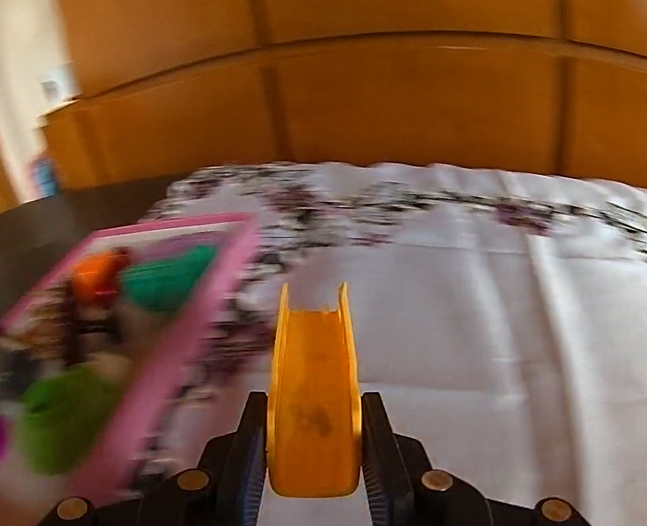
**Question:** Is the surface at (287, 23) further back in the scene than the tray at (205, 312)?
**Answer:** yes

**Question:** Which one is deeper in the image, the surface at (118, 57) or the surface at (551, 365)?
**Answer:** surface at (118, 57)

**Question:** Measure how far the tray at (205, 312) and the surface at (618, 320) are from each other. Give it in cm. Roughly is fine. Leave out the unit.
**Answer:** 28

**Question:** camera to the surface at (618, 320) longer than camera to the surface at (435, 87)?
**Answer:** no

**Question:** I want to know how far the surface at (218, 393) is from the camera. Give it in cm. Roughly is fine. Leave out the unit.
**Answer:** 21

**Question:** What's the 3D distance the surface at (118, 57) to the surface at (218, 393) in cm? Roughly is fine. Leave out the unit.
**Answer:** 59

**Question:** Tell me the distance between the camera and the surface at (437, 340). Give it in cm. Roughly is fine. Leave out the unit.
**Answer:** 22

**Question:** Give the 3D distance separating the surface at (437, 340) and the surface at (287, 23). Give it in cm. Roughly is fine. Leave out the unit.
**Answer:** 44

